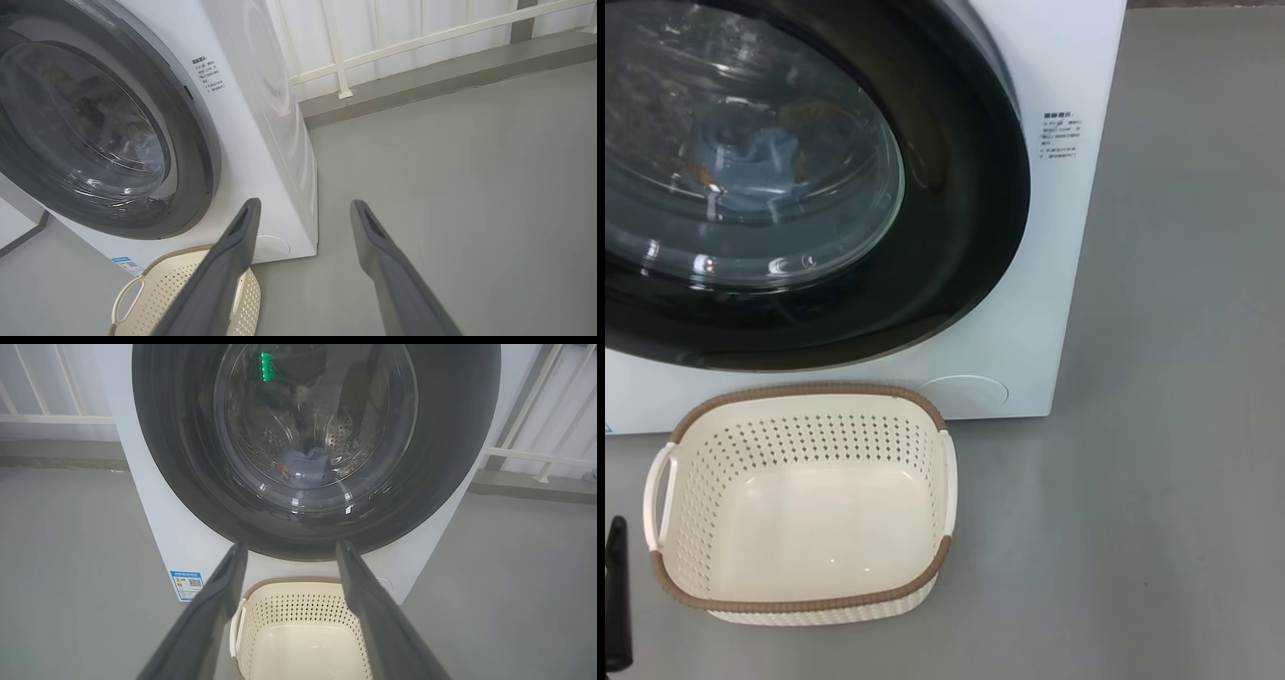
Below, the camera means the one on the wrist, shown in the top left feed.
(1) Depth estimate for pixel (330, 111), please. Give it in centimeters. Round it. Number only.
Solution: 105
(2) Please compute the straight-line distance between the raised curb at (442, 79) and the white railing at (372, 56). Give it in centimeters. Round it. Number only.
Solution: 31
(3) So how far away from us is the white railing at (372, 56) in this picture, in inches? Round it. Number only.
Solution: 40
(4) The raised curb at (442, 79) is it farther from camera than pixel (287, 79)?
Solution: yes
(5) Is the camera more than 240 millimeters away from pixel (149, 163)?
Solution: yes
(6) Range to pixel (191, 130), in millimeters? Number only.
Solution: 317
